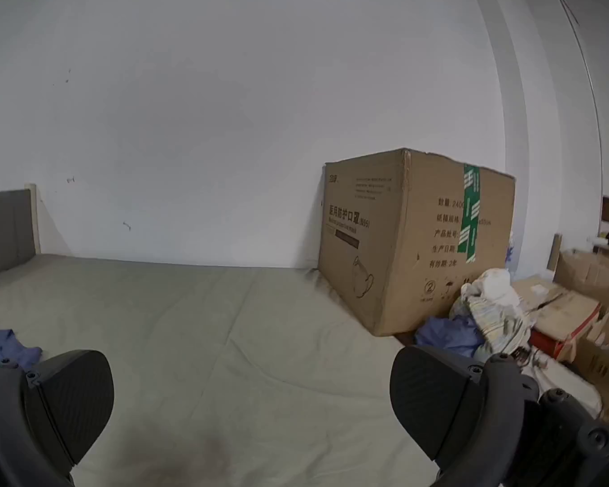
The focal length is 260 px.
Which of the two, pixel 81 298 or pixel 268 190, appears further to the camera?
pixel 268 190

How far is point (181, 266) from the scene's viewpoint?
1.027m

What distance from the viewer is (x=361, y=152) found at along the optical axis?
1.190 m

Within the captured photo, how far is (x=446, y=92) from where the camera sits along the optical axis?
48.97 inches

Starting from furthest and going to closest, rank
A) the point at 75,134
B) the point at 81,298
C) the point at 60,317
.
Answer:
the point at 75,134
the point at 81,298
the point at 60,317

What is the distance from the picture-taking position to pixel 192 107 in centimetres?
94.4

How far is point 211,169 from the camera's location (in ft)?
3.390

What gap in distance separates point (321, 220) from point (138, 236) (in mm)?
877

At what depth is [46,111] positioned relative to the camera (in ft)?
2.325

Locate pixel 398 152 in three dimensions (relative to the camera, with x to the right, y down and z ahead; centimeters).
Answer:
(24.5, -22.1, 59.8)

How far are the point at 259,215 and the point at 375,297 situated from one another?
2.150ft

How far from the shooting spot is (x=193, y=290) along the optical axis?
814 millimetres

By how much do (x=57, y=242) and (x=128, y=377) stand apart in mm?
1094

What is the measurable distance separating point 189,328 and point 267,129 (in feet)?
2.881

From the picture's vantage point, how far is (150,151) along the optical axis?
93.9 centimetres

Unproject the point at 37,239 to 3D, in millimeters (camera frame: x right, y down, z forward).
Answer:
(-1386, 8, 826)

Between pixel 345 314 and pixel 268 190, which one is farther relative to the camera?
pixel 268 190

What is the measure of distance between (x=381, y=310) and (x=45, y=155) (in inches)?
64.22

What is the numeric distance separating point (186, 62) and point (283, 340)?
1.203 m

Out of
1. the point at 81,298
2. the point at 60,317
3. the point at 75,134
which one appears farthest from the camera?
the point at 75,134

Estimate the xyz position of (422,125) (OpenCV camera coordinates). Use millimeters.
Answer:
(681, -631, 1243)

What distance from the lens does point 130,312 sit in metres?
0.589
